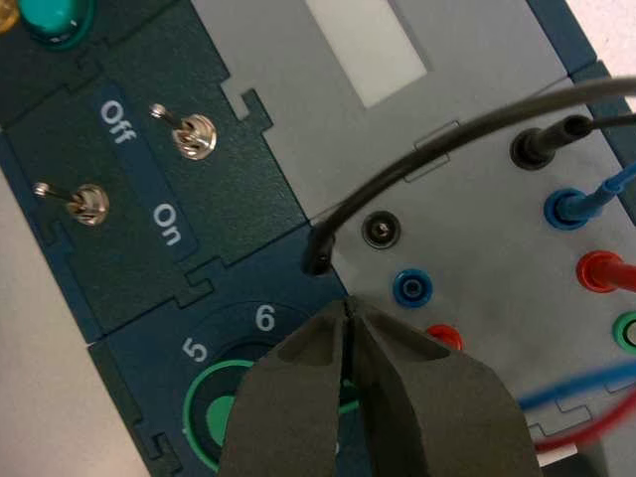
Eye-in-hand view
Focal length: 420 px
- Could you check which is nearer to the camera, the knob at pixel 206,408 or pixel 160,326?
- the knob at pixel 206,408
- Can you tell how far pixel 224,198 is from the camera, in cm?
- 16 cm
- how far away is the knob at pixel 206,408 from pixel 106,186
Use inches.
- 4 in
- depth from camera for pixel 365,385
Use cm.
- 12 cm
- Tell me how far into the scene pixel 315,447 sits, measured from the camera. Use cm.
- 7 cm
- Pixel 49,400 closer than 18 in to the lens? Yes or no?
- yes
